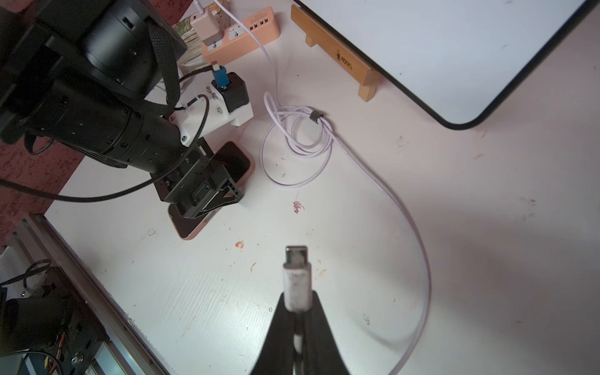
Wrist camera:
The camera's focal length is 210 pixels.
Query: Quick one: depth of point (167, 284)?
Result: 30.2 cm
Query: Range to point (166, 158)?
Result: 22.8 cm
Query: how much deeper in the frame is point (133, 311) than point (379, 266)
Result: 7.8 cm
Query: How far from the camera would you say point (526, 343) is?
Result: 17.4 cm
